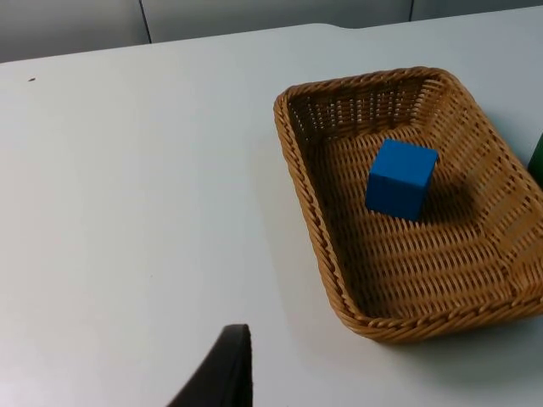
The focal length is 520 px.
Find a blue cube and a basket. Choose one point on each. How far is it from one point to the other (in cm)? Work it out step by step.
Blue cube: at (400, 173), depth: about 47.1 cm
Basket: at (461, 269), depth: about 46.6 cm
Offset in the image plane: about 10.0 cm
Depth offset = 47.1 - 46.6 = 0.5 cm
Distance = sqrt(offset in the image plane^2 + depth offset^2) = sqrt(10.0^2 + 0.5^2) = 10.0 cm
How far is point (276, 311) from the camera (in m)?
0.459
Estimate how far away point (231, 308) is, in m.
0.464
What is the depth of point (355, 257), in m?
0.481
